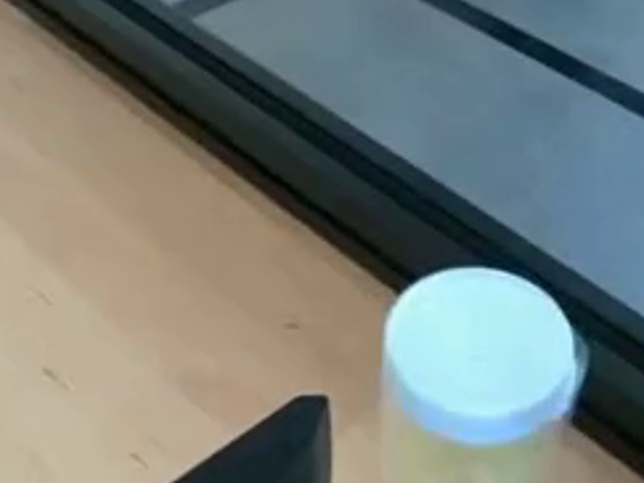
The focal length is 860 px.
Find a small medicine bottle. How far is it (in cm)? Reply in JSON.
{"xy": [473, 455], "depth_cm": 12.0}
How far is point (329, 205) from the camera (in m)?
0.214
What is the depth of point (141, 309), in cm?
19.8
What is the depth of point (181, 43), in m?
0.245
